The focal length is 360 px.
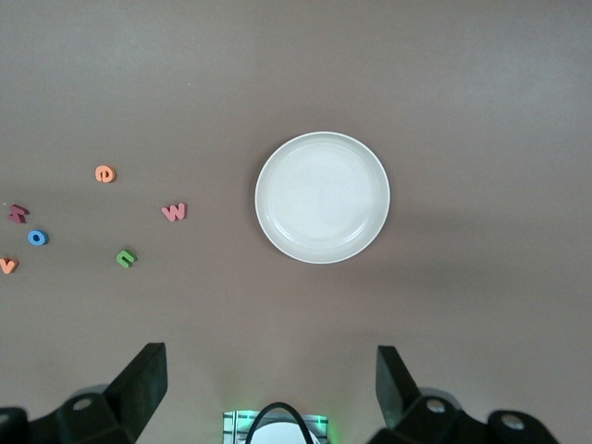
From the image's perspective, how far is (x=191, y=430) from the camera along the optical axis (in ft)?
2.211

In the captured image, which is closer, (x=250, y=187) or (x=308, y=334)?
(x=250, y=187)

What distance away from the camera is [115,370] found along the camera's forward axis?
0.635m

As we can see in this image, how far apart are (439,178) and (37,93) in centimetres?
59.5

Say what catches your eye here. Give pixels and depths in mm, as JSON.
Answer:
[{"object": "beige plate", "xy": [322, 197], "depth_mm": 543}]

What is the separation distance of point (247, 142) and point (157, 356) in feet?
1.385

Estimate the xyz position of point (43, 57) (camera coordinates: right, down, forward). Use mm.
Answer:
(-351, -228, 488)

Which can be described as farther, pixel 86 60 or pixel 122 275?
pixel 122 275

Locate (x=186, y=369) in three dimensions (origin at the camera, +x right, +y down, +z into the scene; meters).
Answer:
(-0.199, 0.260, 0.634)

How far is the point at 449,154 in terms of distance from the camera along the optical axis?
53.1 cm

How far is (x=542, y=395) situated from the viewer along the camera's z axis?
2.146ft

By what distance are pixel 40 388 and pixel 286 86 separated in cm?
68.1

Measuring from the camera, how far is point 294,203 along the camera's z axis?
545mm

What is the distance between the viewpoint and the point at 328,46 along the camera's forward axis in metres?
0.488

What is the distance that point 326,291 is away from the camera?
0.592 meters

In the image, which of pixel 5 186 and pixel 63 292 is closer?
pixel 5 186

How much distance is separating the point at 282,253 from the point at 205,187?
15.8 centimetres

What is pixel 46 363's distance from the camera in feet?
2.062
